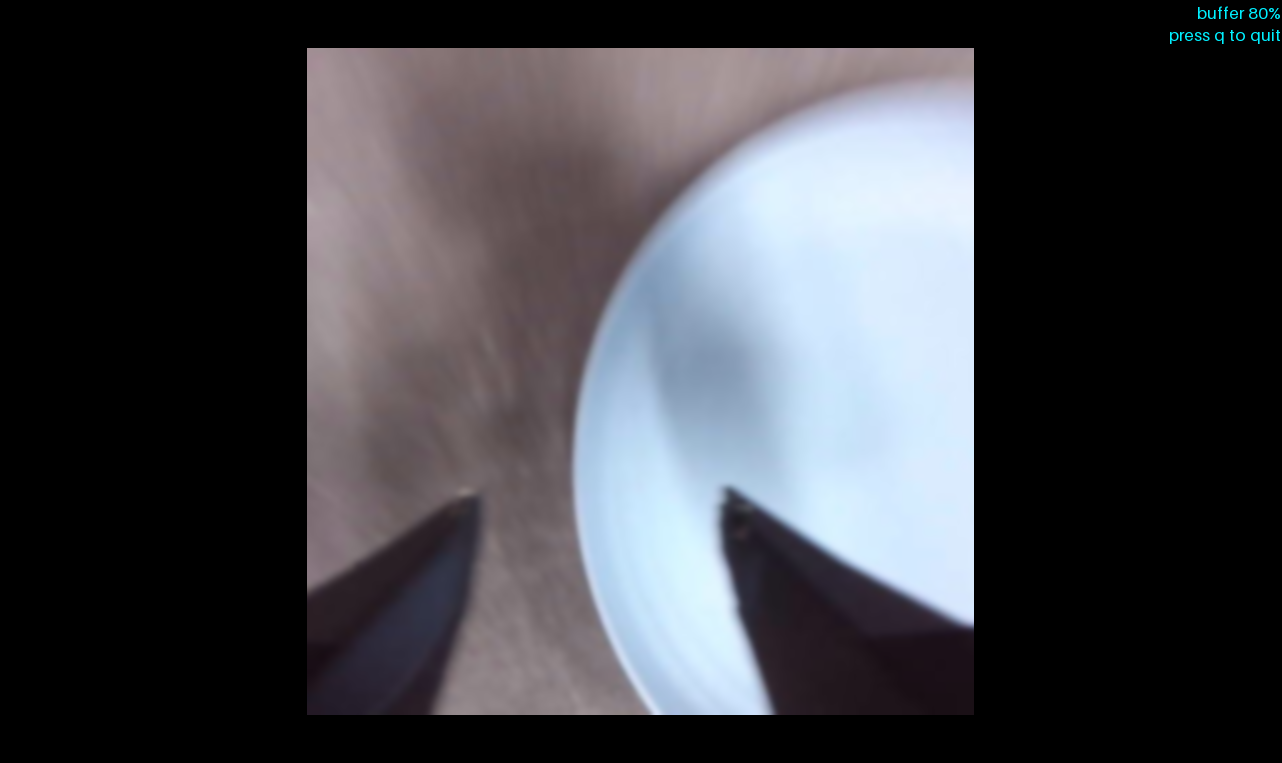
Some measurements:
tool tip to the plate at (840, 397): 4.1 inches
